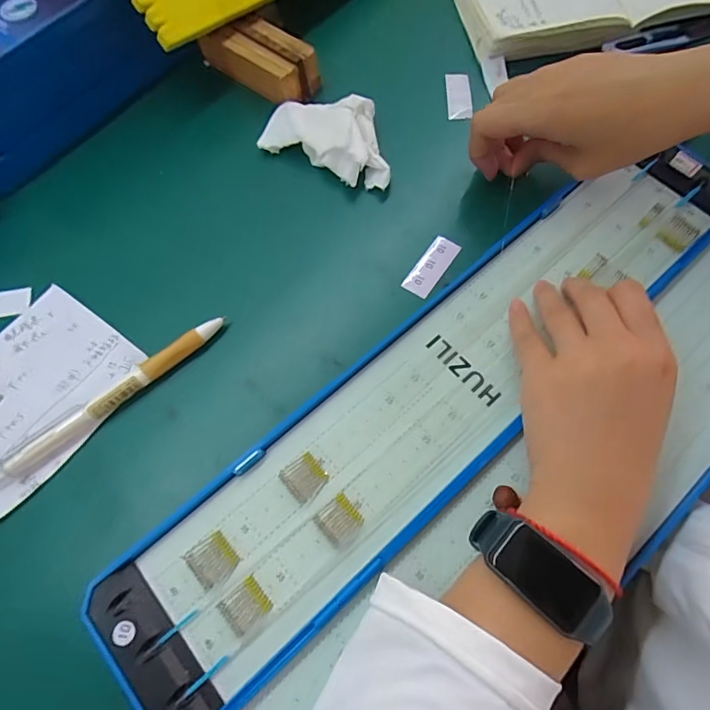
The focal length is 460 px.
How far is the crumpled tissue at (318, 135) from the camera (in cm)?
33.6
